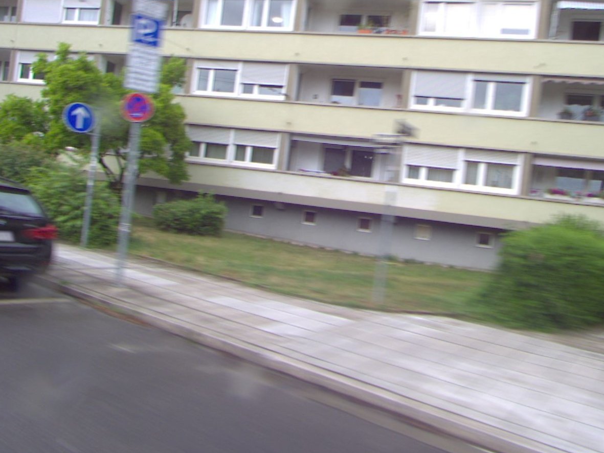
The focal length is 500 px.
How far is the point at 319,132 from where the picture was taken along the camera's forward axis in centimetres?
2008

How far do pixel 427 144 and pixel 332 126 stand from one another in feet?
12.5

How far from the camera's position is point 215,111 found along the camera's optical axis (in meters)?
21.6

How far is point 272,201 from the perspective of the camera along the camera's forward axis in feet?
70.3

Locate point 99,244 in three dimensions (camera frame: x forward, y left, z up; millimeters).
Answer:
(11606, 4411, -365)

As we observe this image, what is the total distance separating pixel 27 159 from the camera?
1367 centimetres

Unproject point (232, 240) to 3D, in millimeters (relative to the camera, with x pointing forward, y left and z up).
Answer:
(17187, 2290, -420)

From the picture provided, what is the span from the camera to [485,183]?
1816 cm

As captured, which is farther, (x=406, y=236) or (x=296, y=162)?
(x=296, y=162)

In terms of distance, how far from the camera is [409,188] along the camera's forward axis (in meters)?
18.9

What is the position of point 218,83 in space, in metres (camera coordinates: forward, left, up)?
(24.11, 3.89, 6.49)

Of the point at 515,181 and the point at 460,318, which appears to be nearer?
the point at 460,318

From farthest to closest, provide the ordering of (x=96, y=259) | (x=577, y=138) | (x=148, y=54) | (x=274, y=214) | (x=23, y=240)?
(x=274, y=214) → (x=577, y=138) → (x=96, y=259) → (x=148, y=54) → (x=23, y=240)

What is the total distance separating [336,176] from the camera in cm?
2121

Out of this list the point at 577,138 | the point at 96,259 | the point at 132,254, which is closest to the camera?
the point at 96,259

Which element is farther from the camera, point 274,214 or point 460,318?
point 274,214

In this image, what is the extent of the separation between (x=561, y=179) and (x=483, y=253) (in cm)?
422

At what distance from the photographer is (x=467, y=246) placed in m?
18.8

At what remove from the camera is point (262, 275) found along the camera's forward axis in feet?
31.9

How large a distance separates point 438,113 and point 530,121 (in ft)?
10.8

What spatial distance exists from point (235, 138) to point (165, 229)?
5893 mm

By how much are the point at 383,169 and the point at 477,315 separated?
12.9 metres

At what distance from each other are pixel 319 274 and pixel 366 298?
238 centimetres
